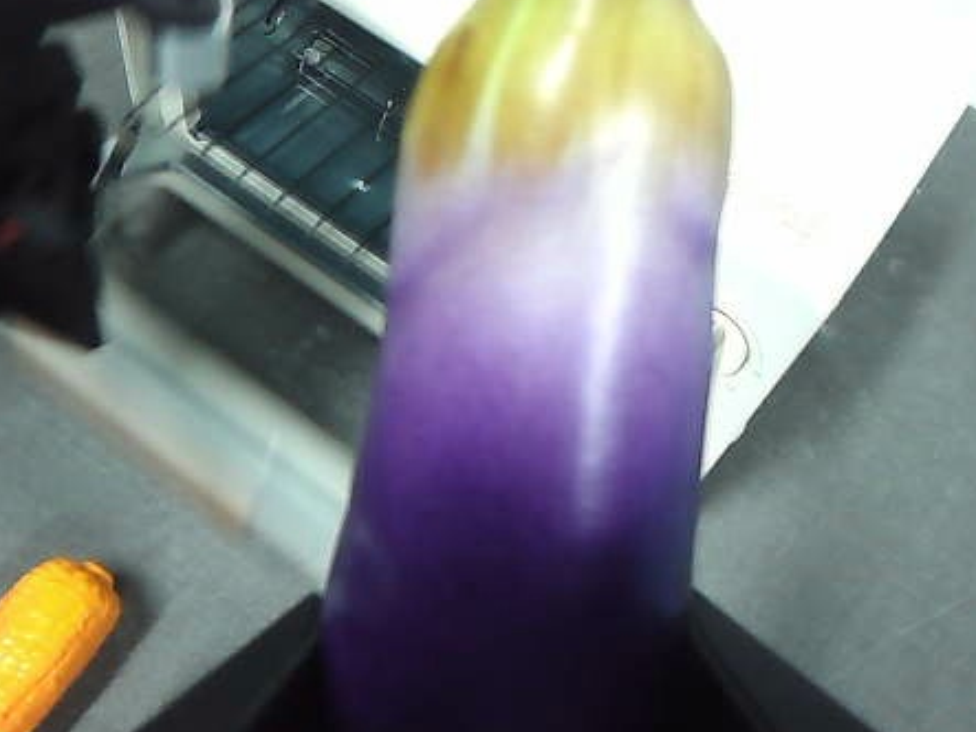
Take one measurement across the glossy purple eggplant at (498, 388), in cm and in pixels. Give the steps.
Physical size: about 3.2 cm
Edges: (378, 379), (706, 405)
Size in the image = sqrt((706 - 378)^2 + (405 - 379)^2) = 329 px
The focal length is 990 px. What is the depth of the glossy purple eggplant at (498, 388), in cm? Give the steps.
Distance = focal length * physical size / size in the image = 990 * 3.2 / 329 = 9.6 cm
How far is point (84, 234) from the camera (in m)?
0.31
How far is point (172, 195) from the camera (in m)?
0.58
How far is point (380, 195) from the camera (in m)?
0.56
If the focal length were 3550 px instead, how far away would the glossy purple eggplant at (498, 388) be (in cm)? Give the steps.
Distance = focal length * physical size / size in the image = 3550 * 3.2 / 329 = 34.5 cm
